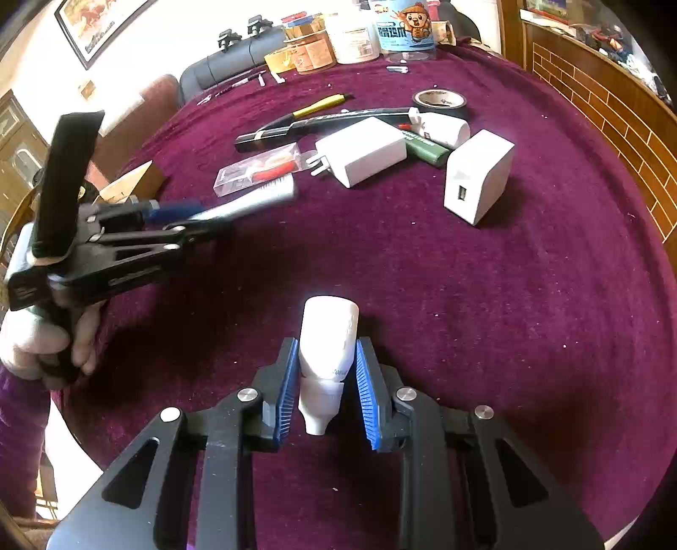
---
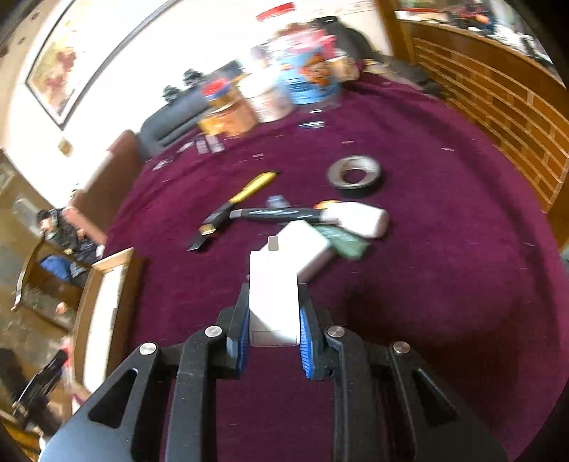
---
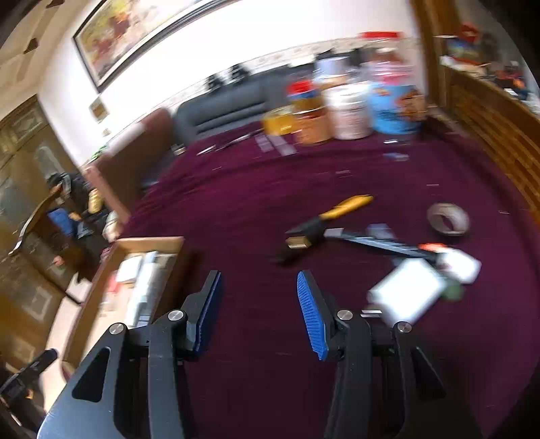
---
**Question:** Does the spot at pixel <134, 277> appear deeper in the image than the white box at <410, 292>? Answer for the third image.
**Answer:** yes

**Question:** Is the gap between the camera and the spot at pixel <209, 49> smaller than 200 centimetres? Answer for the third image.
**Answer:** yes

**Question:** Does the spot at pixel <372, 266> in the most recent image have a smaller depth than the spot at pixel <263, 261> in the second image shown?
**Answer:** no

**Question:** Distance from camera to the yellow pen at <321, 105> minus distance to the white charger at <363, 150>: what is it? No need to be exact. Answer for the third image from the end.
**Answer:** around 10 centimetres

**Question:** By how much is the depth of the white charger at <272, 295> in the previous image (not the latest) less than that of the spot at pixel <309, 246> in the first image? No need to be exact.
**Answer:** 7 centimetres

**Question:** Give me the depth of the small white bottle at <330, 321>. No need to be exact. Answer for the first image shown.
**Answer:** around 11 centimetres

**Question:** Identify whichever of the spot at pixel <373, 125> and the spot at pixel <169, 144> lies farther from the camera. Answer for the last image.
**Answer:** the spot at pixel <169, 144>

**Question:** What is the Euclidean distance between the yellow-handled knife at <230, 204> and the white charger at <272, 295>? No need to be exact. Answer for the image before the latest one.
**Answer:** around 22 centimetres

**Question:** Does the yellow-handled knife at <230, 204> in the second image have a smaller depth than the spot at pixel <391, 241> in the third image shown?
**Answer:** no

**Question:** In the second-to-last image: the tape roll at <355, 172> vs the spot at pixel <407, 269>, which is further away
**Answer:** the tape roll at <355, 172>

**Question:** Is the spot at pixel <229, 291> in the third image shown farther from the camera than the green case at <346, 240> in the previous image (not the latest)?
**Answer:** yes

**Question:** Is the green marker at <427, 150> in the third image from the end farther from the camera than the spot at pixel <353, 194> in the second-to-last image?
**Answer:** no

